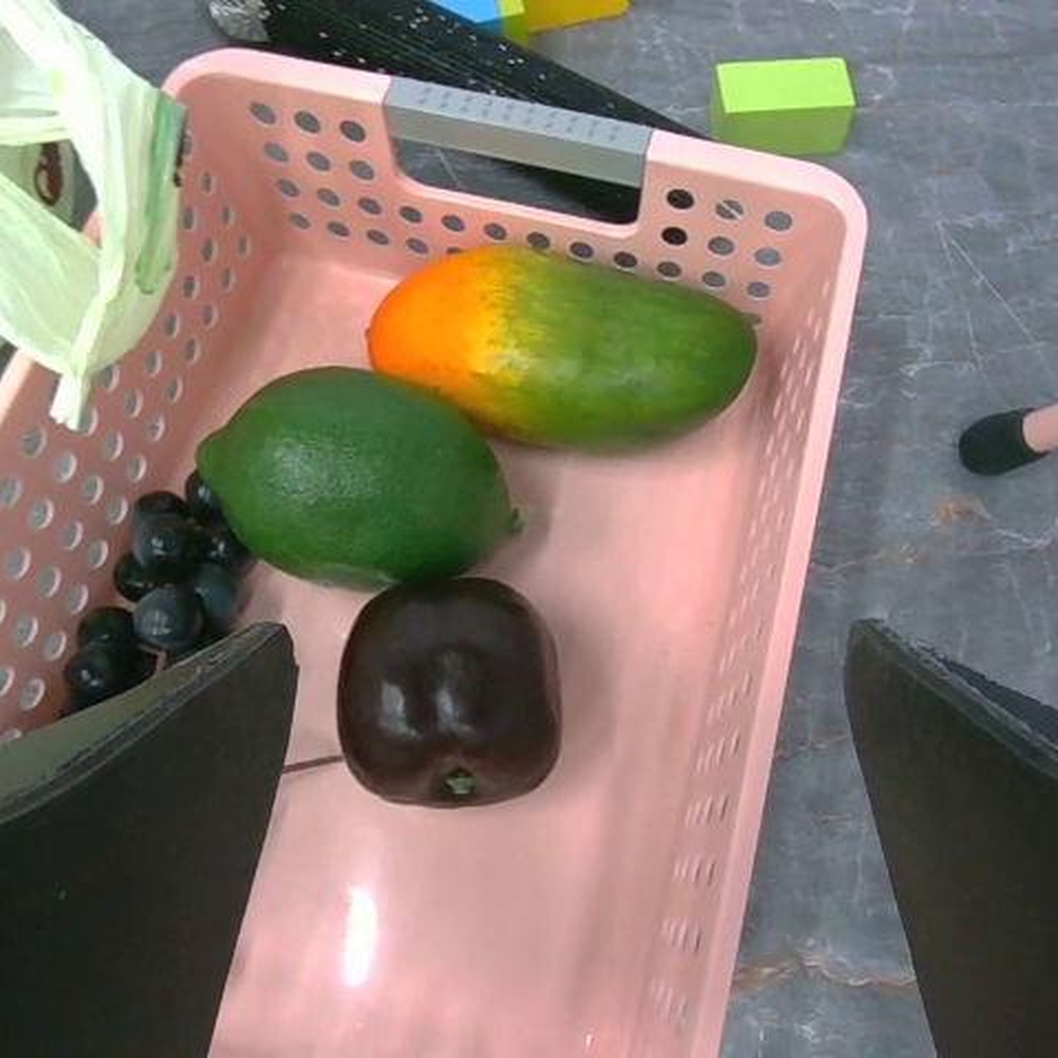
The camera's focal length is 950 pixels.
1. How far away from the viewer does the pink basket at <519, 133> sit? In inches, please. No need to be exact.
11in, roughly.
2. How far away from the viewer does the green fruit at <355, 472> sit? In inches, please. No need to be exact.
10in, roughly.
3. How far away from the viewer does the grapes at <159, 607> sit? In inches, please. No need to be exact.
10in, roughly.
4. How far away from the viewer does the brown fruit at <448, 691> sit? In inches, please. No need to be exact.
10in, roughly.
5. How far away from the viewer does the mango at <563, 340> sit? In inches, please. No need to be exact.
11in, roughly.
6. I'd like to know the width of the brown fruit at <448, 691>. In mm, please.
58mm wide.
